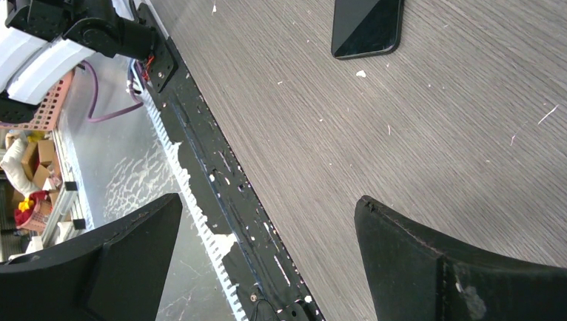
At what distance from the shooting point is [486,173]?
0.839ft

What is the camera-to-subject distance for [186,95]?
0.519 metres

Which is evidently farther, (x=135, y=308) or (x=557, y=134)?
(x=557, y=134)

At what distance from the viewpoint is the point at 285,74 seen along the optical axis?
0.390 meters

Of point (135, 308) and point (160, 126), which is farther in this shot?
point (160, 126)

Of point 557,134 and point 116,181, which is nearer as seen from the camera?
point 557,134

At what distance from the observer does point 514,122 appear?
0.246 metres

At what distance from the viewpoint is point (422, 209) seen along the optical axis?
28.4 centimetres

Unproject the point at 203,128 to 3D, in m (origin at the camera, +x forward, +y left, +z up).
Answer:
(0.487, 0.123, 0.049)

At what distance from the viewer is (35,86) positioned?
53.8 centimetres

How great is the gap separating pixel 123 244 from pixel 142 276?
20 millimetres

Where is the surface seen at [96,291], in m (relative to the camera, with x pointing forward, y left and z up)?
(0.078, 0.047, -0.033)

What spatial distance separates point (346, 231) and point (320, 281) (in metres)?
0.065

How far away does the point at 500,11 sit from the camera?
0.255 metres

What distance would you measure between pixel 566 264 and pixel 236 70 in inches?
15.52

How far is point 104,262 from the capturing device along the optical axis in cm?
8.2

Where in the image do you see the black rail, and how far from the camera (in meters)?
(206, 152), 0.480 meters

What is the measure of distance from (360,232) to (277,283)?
0.268 meters
